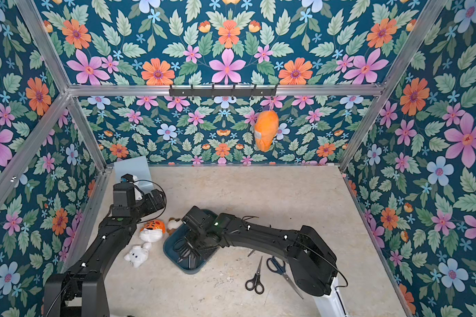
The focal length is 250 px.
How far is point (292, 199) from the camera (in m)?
1.116
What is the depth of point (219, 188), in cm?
114.0
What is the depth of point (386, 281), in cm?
88.5
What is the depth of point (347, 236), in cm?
99.2
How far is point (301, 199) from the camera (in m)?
1.111
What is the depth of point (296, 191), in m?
1.132
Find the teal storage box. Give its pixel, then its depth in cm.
(174, 237), 91.9 cm
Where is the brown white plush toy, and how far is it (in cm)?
(174, 224), 98.9 cm
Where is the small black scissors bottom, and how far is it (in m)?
(256, 284), 0.866 m
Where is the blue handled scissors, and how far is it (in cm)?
(277, 264), 90.8 cm
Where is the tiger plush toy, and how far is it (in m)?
(153, 230), 0.940 m
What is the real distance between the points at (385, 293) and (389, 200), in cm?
34.2
